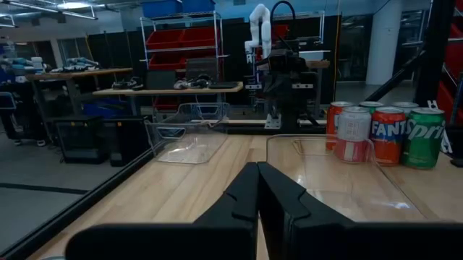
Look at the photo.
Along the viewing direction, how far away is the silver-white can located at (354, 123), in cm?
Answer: The silver-white can located at (354, 123) sits about 51.5 cm away.
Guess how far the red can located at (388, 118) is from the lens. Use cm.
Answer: Depth: 48.2 cm.
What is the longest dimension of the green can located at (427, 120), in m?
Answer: close to 0.126 m
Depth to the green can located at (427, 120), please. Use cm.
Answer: The depth is 45.9 cm.
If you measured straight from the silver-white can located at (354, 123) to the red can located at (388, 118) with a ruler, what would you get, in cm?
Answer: About 6.3 cm.
